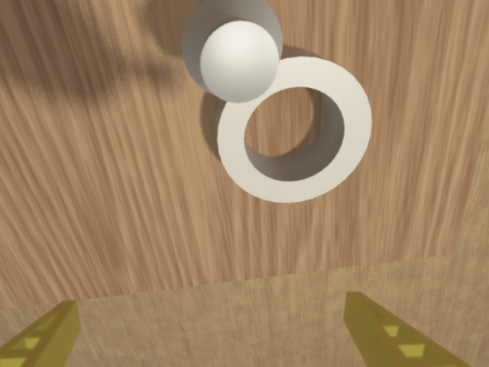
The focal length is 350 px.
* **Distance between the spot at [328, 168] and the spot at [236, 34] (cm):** 17.4 cm
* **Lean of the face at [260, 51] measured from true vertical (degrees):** 90°
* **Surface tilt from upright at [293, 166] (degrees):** 0°
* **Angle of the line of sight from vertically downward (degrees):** 29°
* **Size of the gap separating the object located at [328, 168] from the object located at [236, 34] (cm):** 0.5 cm
